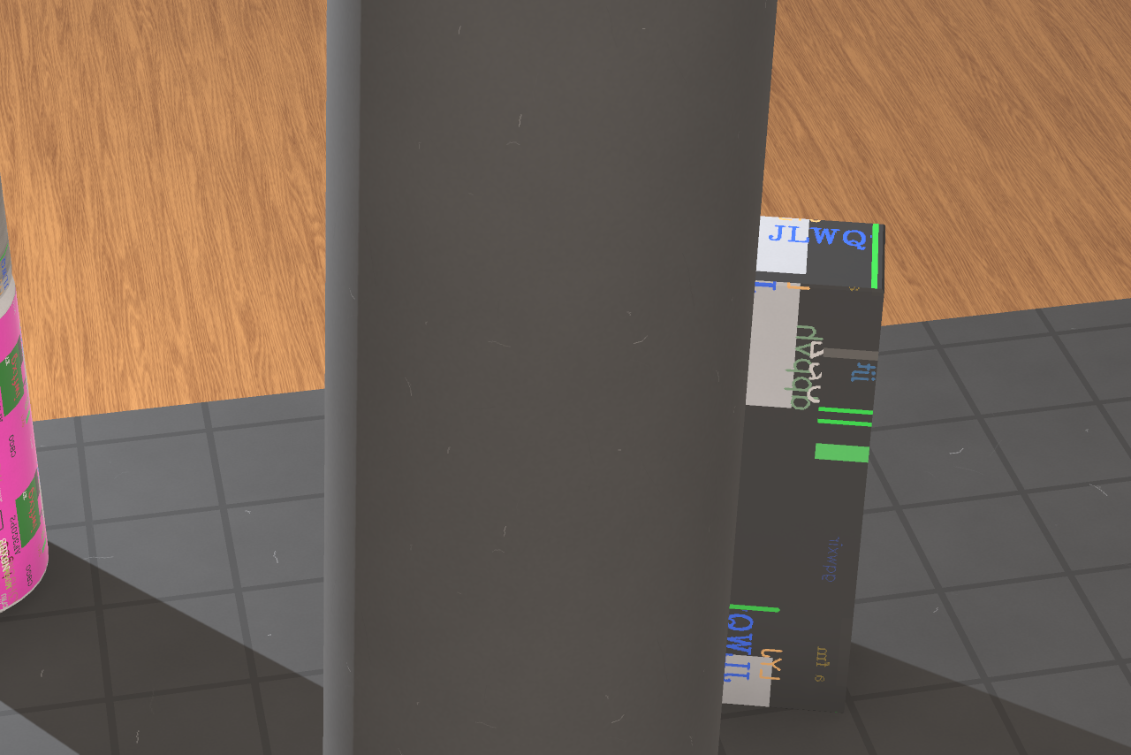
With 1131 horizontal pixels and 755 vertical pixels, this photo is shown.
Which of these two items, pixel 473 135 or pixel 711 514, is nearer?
pixel 473 135

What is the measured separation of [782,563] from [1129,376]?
0.843 feet

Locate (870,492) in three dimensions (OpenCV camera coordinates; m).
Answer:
(0.113, 0.043, 1.002)

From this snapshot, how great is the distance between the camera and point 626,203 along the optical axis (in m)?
0.387

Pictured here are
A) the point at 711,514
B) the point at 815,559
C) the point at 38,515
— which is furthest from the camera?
the point at 38,515

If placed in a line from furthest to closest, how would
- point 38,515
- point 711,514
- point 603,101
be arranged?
point 38,515 → point 711,514 → point 603,101

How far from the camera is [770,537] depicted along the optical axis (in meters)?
0.863

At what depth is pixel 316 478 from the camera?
3.298ft

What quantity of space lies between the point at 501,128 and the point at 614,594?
0.255ft

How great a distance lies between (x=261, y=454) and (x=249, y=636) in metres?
0.104

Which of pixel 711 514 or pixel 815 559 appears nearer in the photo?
pixel 711 514

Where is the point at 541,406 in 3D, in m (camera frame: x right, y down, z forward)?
(-0.004, 0.004, 0.398)

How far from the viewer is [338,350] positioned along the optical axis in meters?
0.418

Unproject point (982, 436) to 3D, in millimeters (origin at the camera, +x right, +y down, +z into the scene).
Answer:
(159, 22, 1032)

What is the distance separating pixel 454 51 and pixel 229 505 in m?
0.630

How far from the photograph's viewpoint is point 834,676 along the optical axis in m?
0.893

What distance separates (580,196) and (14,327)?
54.0 centimetres

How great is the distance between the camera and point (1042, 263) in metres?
2.539

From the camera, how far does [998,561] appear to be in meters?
0.970

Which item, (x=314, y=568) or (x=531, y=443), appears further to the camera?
(x=314, y=568)

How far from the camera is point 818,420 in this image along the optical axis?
83.5cm

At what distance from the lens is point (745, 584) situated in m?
0.875

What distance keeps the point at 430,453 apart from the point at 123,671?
0.533m
